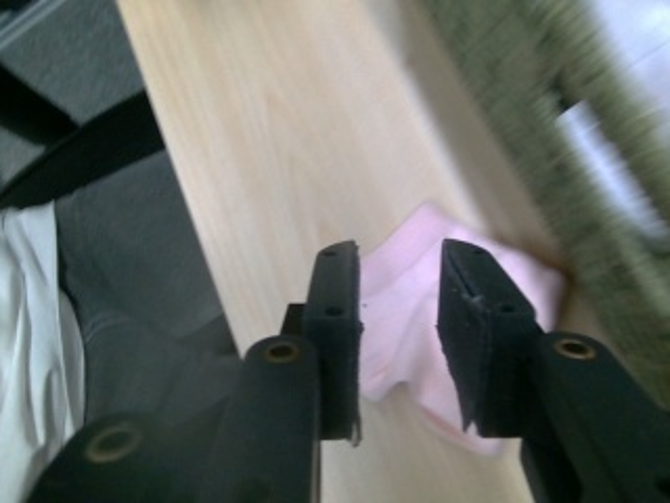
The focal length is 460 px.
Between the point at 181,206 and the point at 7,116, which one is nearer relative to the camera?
the point at 181,206

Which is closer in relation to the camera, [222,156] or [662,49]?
[662,49]

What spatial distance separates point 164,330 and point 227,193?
177 mm

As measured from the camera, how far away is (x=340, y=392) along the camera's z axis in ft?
0.25

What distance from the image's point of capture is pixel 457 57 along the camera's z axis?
0.22m

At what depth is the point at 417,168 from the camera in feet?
0.77

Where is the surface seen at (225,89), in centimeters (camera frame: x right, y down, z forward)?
(-6.5, -9.7, 27.6)

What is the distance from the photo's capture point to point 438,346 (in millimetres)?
222

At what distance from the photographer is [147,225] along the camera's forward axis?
0.38 meters

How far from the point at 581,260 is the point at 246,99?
0.20 m

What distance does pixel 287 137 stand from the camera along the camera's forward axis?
0.851ft

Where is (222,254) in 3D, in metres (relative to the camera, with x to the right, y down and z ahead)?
(-0.064, 0.002, 0.263)

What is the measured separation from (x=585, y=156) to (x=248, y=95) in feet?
0.64

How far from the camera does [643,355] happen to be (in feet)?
0.53

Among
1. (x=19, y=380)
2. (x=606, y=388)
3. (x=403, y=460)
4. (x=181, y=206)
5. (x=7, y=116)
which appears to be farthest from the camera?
(x=7, y=116)

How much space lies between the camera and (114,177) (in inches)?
16.44

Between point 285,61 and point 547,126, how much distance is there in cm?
16.6

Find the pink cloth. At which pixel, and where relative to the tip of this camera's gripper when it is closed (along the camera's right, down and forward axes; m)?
(409, 323), offset (0.023, 0.028, 0.116)
